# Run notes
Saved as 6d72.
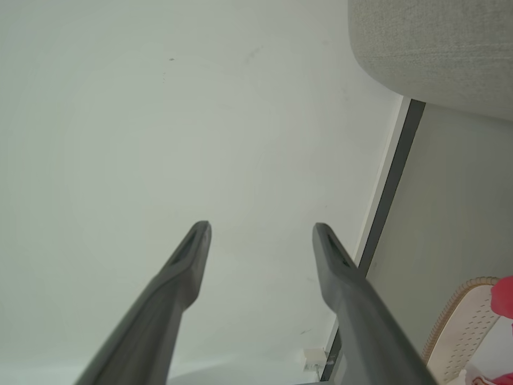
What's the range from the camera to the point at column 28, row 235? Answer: 669mm
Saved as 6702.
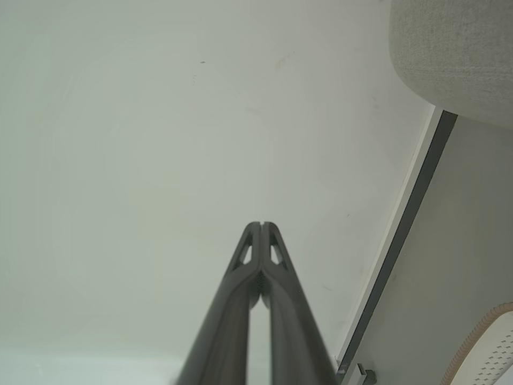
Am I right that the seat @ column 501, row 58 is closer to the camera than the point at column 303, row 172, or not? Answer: yes
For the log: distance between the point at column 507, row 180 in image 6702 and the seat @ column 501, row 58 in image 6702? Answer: 428mm
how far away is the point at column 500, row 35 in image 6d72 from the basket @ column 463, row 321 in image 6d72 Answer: 416mm
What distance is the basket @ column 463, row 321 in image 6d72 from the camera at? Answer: 378mm
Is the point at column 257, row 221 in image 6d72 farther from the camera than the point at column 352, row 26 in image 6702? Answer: yes
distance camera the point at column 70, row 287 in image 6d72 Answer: 753mm
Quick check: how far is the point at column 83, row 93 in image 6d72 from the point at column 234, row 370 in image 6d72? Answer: 1076mm
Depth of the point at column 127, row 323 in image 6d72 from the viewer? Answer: 64mm
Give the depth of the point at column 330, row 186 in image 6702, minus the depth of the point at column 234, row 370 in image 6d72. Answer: -343mm
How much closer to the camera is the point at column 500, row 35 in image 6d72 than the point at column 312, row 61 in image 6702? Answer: 401mm
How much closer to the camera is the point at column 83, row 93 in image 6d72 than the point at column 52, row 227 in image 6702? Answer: 136mm
